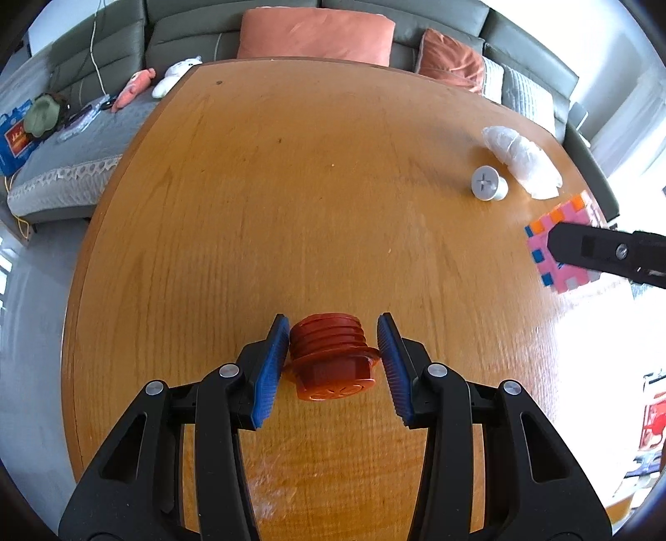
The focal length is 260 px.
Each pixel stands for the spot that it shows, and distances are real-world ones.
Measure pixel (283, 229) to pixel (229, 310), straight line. Around 6.2 centimetres, point to point.
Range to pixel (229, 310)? 13.5 centimetres from the camera.
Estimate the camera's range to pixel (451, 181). It's about 21.3 centimetres away.
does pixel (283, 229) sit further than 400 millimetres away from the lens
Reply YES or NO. NO.
